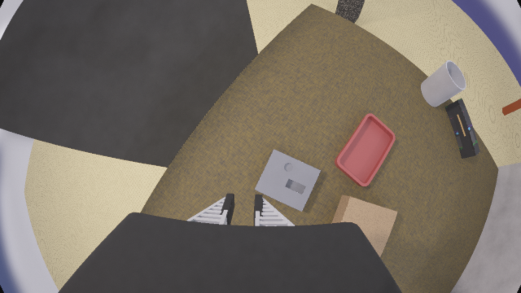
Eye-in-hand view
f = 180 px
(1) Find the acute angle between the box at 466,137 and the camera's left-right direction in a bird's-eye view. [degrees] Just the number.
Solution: 73
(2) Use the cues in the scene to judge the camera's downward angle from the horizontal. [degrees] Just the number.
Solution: 77
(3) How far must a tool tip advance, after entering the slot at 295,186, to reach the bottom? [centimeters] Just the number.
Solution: 1
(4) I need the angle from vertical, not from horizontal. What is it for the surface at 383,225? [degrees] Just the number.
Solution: 90
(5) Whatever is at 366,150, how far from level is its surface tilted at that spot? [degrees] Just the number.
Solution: 0
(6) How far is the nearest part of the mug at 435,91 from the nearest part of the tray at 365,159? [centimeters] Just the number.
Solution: 18
